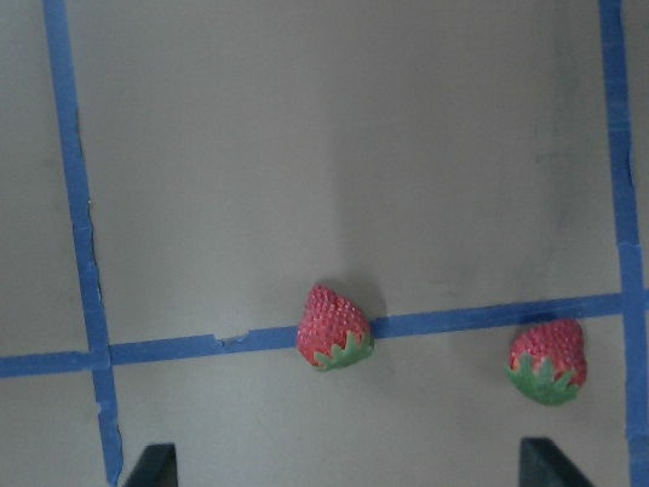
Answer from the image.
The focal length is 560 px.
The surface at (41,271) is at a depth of 25.3 centimetres.
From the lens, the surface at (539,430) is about 26.1 centimetres away.
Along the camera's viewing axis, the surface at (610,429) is 26.1 centimetres out.
